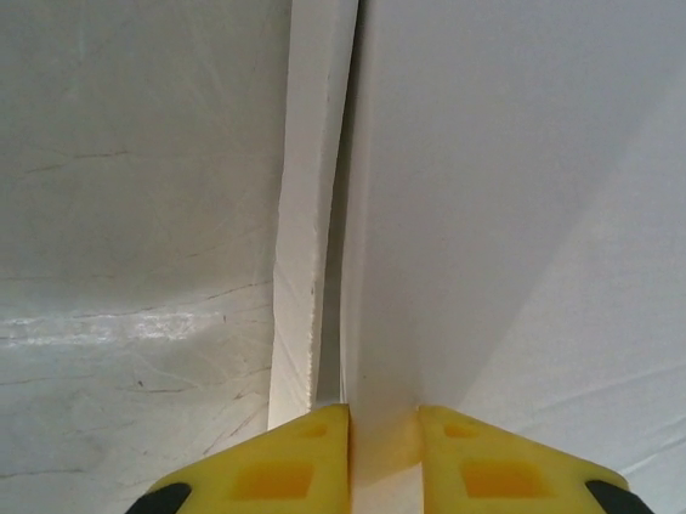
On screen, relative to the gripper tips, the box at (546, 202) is higher.
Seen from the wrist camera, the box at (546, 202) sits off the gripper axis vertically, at 2.6 cm up.
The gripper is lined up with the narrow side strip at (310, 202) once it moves 1.5 cm to the left and 3.8 cm up.
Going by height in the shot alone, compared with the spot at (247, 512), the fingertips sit higher.
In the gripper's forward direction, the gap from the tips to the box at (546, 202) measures 5.8 cm.
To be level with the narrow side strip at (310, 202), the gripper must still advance 2.5 cm.
